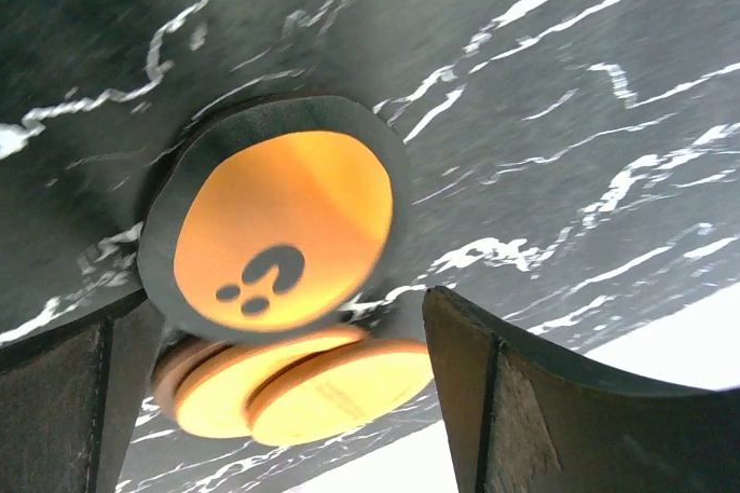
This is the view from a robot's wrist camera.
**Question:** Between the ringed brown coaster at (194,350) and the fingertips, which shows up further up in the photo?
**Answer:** The fingertips.

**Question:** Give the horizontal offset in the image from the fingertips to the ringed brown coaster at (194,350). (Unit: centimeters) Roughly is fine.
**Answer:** 4 centimeters to the left.

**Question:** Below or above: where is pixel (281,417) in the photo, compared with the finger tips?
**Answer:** Below.

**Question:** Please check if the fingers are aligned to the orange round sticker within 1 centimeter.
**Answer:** No.

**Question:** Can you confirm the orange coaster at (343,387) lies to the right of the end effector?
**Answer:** Yes.

